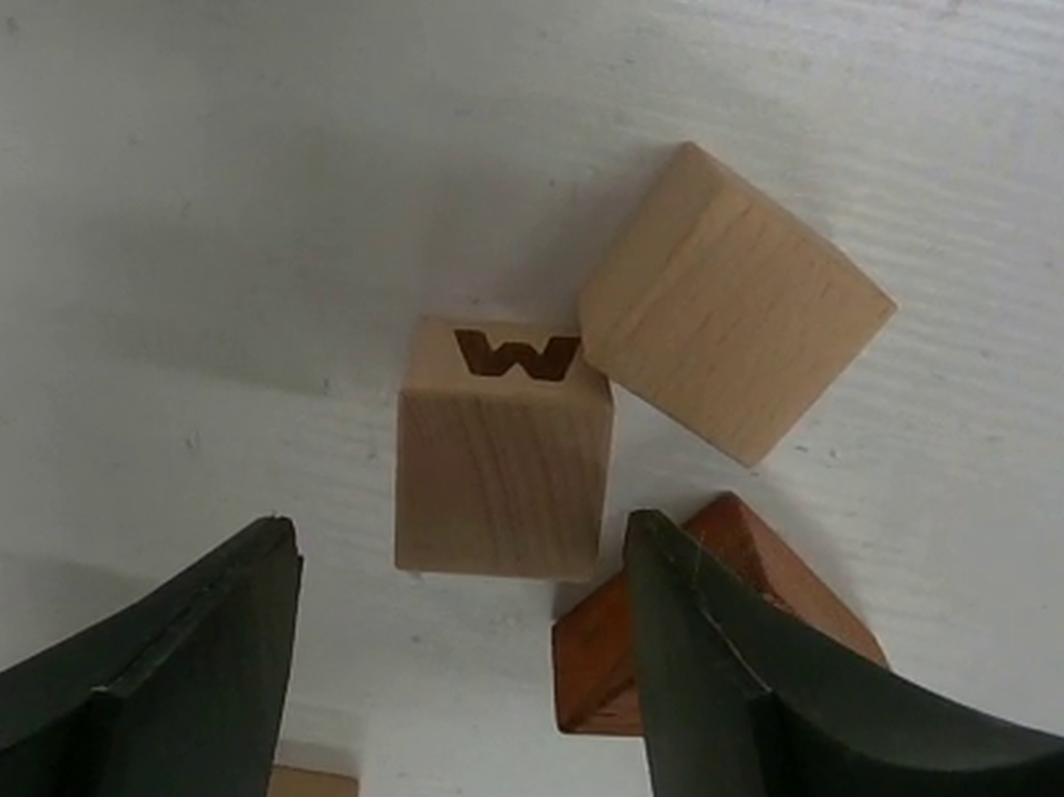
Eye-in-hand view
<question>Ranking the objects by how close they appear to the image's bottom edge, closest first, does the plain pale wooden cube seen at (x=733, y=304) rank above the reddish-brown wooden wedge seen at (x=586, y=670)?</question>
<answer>no</answer>
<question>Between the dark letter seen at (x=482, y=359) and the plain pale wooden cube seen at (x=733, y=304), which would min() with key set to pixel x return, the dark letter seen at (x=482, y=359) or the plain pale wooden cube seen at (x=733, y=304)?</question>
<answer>the dark letter</answer>
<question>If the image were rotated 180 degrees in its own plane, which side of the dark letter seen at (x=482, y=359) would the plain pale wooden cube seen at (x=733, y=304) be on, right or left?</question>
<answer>left</answer>
